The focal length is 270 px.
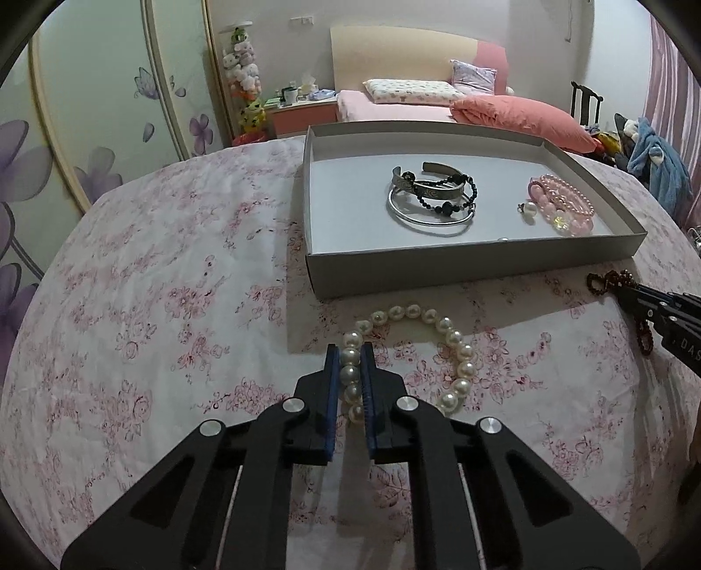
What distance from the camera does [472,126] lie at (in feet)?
0.871

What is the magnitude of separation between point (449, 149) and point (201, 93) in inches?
72.92

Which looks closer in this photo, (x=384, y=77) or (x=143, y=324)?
(x=143, y=324)

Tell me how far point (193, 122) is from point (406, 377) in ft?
5.846

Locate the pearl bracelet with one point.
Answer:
(455, 350)

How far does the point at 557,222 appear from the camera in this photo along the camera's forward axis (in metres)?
0.187

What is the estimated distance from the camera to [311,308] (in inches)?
5.91

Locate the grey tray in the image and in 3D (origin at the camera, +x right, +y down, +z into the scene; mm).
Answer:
(438, 262), at (46, -12, 136)

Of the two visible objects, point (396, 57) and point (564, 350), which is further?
point (396, 57)

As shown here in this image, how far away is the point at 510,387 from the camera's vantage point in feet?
0.371

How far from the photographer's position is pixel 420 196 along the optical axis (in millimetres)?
198

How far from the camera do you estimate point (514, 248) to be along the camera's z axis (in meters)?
0.133

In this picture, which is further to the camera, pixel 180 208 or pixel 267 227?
pixel 180 208

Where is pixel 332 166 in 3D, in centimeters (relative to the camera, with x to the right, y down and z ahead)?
(-1.7, -11.9, 25.4)

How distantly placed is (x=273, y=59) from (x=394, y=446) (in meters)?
2.290

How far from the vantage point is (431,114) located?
130.3cm

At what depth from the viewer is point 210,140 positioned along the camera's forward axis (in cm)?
148.9

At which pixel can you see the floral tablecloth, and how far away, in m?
(175, 307), 0.154 m

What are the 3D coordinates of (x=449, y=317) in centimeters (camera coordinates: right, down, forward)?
(5.5, 1.8, 14.2)

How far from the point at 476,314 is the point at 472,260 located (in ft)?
0.102
